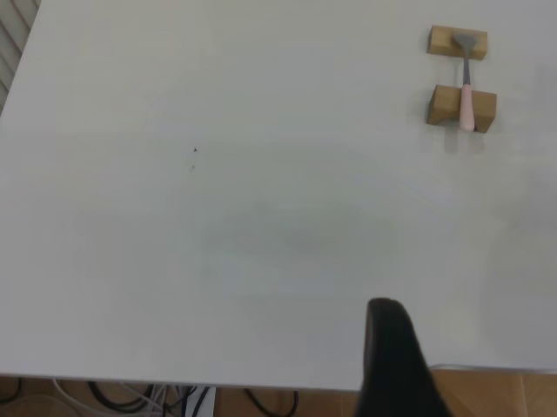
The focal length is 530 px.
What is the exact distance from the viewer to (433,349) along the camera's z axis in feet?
1.547

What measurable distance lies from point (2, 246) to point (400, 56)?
0.469 metres

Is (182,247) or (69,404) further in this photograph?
(69,404)

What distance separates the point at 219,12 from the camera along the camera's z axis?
0.653 metres

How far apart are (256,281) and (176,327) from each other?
8.3 cm

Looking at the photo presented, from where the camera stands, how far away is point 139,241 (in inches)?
20.65

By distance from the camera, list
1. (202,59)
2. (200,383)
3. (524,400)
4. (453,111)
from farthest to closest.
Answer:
1. (524,400)
2. (202,59)
3. (453,111)
4. (200,383)

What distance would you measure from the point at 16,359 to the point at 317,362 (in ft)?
0.878

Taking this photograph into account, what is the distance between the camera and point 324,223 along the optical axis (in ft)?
1.729

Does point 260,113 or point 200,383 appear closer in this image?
point 200,383

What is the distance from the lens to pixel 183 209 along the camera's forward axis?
0.538m

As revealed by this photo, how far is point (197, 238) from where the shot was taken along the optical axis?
52.4cm

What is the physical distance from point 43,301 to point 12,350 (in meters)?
0.050

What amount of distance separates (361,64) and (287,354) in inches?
13.29

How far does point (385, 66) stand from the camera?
1.998 feet

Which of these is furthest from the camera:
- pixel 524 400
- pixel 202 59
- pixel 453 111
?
pixel 524 400

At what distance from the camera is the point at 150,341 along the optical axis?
1.580 ft

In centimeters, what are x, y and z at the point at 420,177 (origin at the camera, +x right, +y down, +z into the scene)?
(13.9, -3.8, 54.6)

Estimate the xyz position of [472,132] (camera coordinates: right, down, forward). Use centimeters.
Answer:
(19.8, -8.7, 56.7)

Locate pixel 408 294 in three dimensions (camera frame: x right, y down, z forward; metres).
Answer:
(0.115, 0.073, 0.494)

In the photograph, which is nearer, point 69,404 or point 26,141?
point 26,141

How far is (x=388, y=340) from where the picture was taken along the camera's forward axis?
0.102 meters

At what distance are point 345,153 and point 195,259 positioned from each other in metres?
0.191
